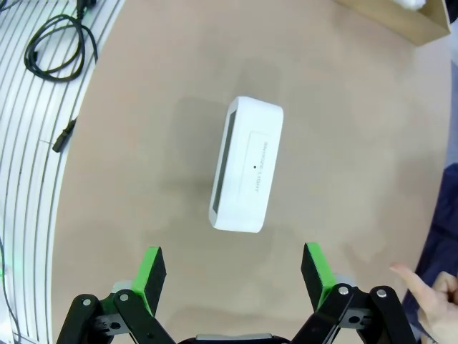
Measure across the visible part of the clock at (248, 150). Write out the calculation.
True span ≈ 13.0 cm
Opposite edges: (233, 231), (258, 100)
Span in the image = √((258 − 233)² + (231 − 100)²) = 133 px
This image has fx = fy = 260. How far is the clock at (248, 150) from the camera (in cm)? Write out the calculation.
Distance = focal length × true span / span in the image = 260 × 13.0 / 133 = 25.4 cm
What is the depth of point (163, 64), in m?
0.295
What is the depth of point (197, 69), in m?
0.301
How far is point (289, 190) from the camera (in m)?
0.329
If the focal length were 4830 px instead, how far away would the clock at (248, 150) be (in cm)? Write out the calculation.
Distance = focal length × true span / span in the image = 4830 × 13.0 / 133 = 472.1 cm
